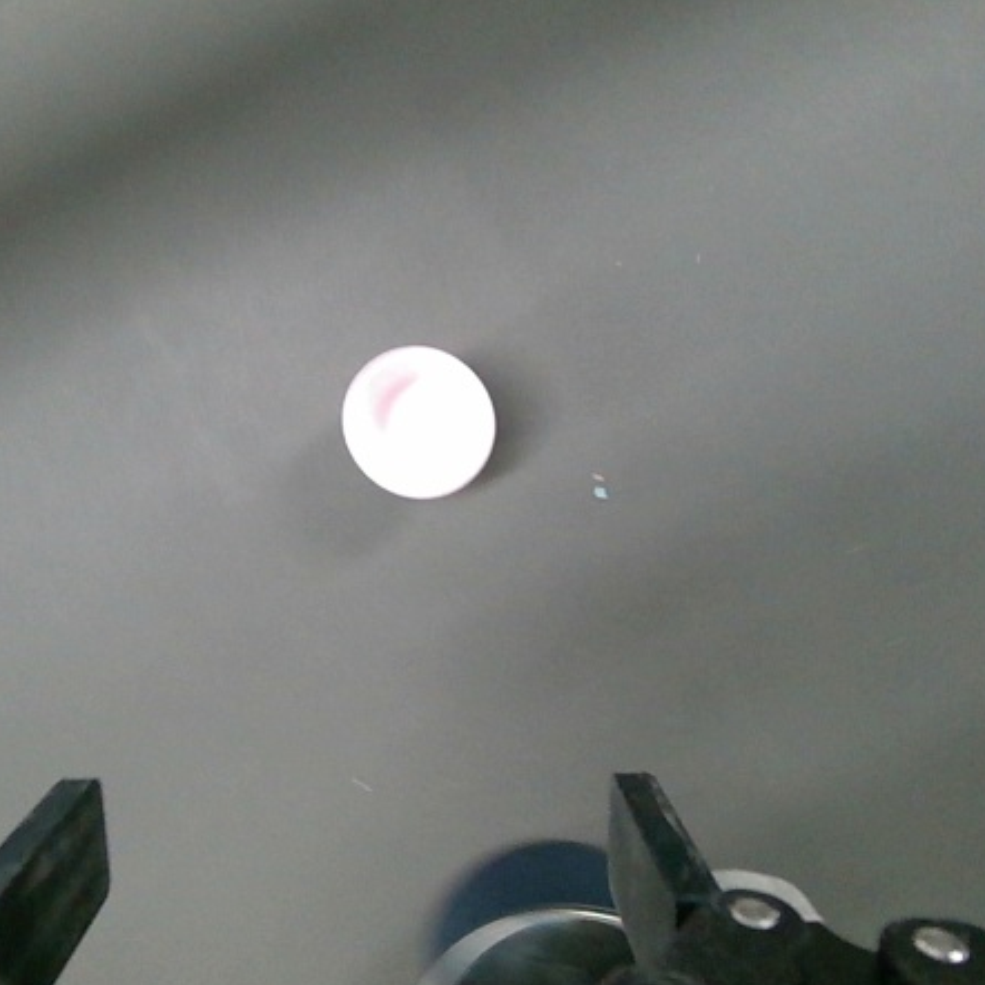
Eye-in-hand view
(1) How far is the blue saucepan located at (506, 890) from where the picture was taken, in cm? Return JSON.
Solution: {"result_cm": 51.9}
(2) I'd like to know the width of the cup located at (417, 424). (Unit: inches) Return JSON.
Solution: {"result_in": 3.4}
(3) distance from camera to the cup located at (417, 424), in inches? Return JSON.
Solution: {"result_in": 19.2}
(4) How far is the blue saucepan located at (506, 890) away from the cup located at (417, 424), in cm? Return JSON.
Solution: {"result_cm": 28.5}
